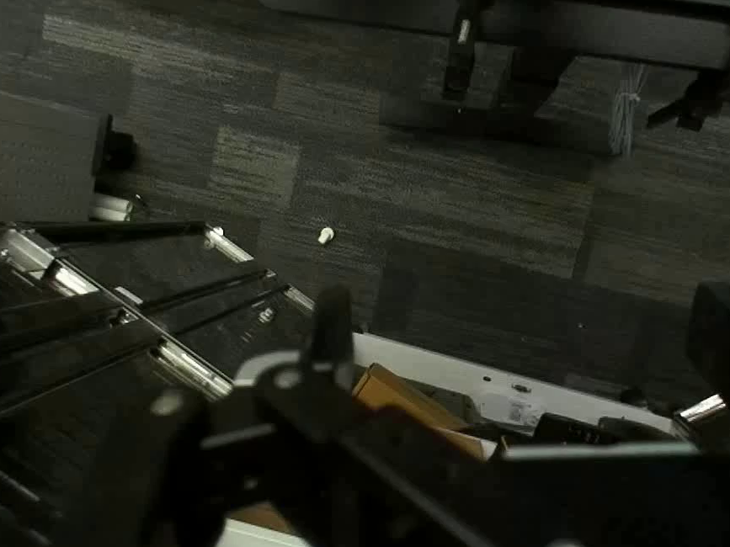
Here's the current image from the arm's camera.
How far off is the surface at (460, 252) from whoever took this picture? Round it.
About 1.47 meters
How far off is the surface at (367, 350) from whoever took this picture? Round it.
About 1.35 meters
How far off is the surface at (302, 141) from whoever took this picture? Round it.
About 1.53 meters
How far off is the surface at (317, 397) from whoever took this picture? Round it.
About 0.11 meters
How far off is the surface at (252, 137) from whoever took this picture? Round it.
About 1.55 meters
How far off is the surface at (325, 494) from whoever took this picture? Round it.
About 0.10 meters
